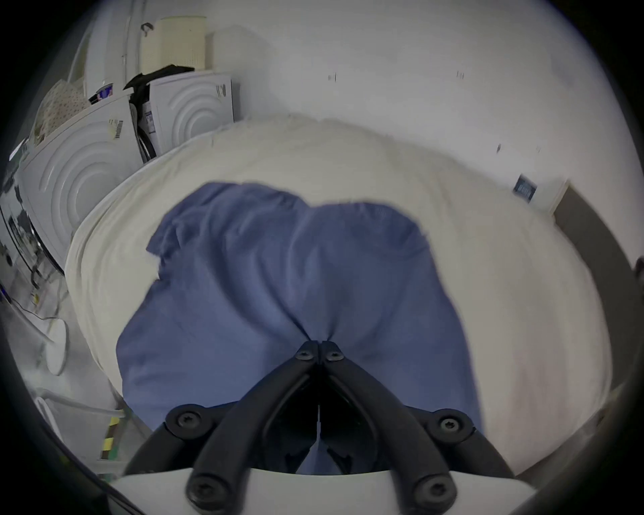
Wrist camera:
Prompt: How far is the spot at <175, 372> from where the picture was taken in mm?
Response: 120

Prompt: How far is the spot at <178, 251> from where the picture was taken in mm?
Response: 200

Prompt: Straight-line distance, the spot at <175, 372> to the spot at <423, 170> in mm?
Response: 639

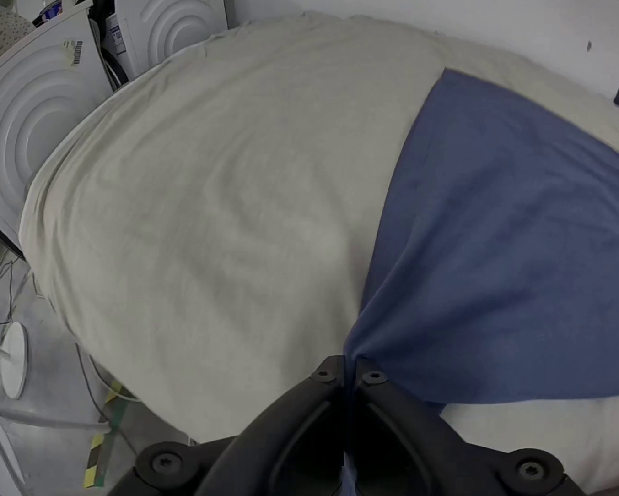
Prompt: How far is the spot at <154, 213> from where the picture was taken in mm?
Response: 243

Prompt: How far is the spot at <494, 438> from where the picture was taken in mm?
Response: 115

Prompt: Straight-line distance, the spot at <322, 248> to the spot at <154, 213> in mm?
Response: 182

